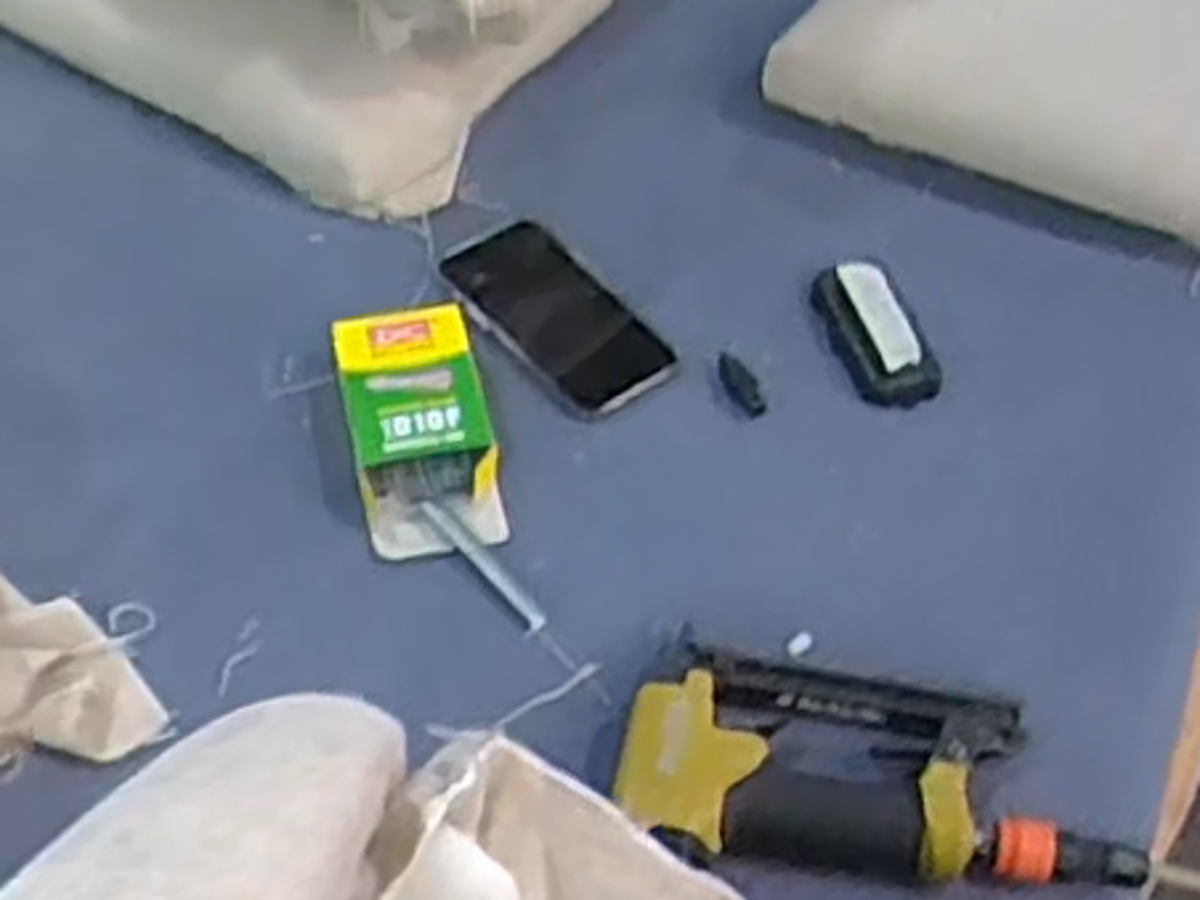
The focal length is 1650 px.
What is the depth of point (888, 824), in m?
0.794
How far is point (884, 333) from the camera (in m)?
1.029
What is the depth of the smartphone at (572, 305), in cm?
103.2
